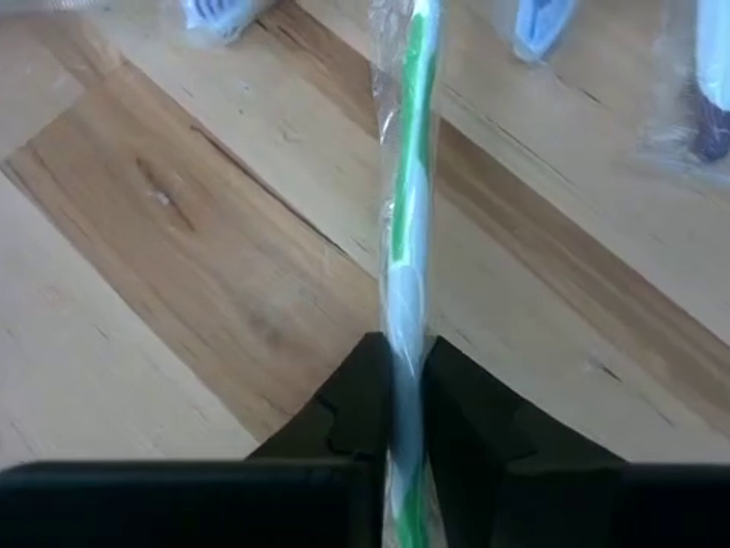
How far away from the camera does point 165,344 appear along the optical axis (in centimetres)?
10.4

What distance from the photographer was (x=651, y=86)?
0.385 ft

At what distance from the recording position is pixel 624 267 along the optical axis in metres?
0.11

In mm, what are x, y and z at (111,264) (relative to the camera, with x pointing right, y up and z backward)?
(-56, 2, -109)

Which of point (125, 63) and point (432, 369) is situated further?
point (125, 63)

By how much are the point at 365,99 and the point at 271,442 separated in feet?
0.28

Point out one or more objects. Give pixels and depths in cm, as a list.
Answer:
- green-and-white toothbrush [405, 229]: 10.2 cm

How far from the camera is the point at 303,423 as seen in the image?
66 mm

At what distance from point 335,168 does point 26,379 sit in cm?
8.0

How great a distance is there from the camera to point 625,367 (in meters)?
0.10

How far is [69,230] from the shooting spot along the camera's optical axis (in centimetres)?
11.1

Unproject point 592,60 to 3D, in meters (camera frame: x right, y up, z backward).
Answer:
(0.056, 0.052, -0.120)

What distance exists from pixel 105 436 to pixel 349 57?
101mm

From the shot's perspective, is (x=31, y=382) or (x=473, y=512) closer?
(x=473, y=512)

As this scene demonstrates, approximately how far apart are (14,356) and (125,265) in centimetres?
2.9

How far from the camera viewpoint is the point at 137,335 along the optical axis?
0.10 metres

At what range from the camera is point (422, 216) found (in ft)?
0.35
